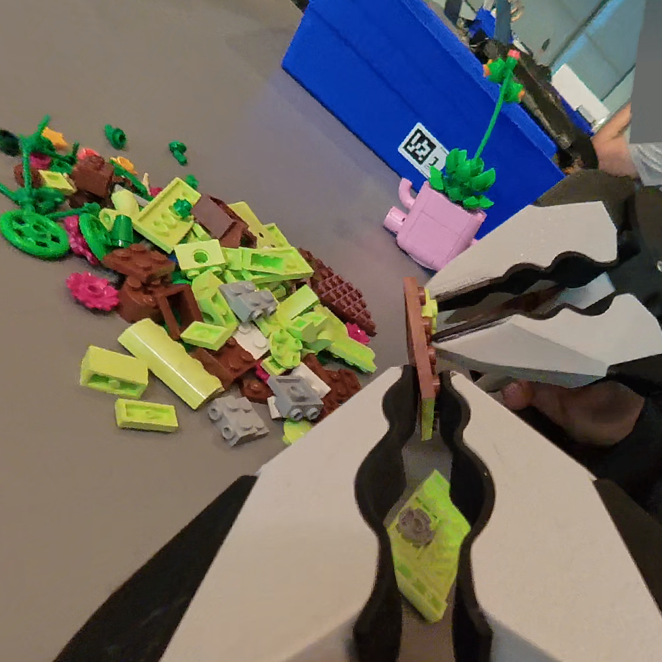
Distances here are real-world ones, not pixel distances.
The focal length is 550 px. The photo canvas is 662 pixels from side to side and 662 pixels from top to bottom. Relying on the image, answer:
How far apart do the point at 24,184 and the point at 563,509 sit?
202mm

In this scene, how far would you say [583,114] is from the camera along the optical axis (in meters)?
2.31

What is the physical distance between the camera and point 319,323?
232 mm

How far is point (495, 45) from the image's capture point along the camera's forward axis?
5.161 ft

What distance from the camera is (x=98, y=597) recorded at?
0.435 feet

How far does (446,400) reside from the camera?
0.12m

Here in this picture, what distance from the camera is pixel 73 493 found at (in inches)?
5.88

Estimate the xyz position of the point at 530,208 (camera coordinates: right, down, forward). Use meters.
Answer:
(0.068, -0.039, 0.181)

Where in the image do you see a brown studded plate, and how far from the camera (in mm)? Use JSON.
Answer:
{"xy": [420, 337], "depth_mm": 136}

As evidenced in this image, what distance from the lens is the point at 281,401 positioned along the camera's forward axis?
0.20m

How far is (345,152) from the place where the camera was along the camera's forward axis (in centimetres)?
48.0

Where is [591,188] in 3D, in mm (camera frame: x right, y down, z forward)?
(100, -53, 204)
